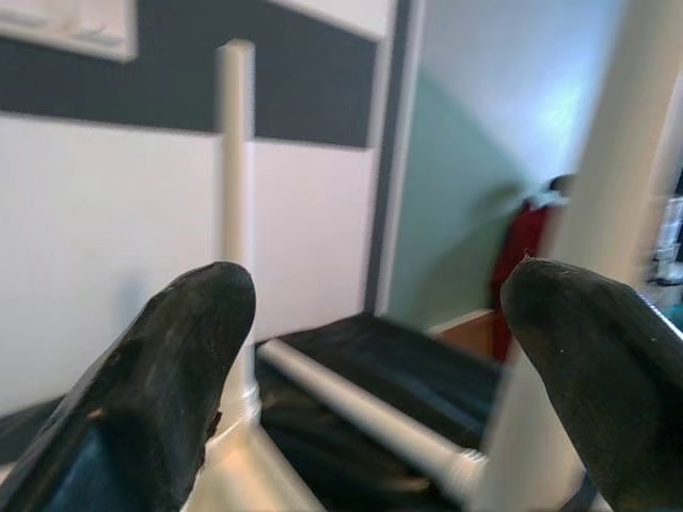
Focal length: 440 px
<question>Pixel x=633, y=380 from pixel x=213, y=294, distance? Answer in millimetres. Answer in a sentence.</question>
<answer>I get 71 millimeters.</answer>
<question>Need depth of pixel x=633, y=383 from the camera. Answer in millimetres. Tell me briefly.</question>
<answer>Roughly 64 millimeters from the viewpoint.</answer>
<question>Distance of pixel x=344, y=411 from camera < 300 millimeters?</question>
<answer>no</answer>
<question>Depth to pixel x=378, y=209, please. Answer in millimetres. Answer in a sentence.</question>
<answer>I'd estimate 969 millimeters.</answer>
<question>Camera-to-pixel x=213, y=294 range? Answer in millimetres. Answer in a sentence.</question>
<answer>The camera is 80 millimeters from pixel x=213, y=294.</answer>
